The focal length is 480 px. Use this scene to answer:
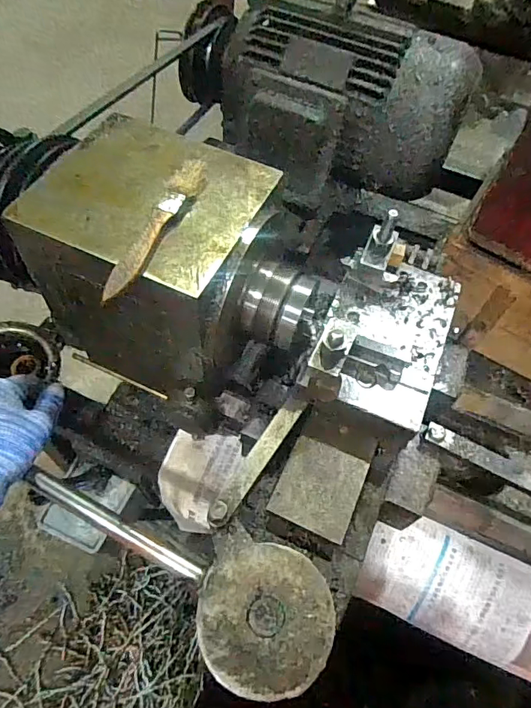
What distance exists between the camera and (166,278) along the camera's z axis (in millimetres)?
344

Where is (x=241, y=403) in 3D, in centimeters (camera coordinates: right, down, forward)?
(-2.4, 5.1, 49.4)

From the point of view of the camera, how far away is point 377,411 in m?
0.415

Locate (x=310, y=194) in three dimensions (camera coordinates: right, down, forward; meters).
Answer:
(0.057, -0.202, 0.608)

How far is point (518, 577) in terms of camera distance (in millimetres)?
496

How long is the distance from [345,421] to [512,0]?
958 mm

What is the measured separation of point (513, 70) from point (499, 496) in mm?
1211

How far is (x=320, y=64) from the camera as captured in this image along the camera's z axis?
0.566m

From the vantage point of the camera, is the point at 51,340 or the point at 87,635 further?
the point at 87,635

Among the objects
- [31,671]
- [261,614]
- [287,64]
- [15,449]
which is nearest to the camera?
[261,614]

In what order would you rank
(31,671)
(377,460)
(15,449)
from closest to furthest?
(15,449) → (377,460) → (31,671)

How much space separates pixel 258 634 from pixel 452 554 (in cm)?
26.1

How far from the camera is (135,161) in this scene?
0.409m

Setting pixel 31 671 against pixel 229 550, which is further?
pixel 31 671

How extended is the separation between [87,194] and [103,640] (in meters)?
1.049

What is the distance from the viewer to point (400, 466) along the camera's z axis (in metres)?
0.450

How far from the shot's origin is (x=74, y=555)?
1.195 meters

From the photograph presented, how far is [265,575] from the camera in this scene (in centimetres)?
36.6

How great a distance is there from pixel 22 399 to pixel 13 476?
6.6 centimetres

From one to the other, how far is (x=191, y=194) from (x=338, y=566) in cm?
32.7

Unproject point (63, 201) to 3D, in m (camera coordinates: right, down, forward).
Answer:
(-0.159, -0.120, 0.378)

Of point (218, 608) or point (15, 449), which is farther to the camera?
point (15, 449)

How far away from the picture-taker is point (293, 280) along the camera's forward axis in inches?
16.12
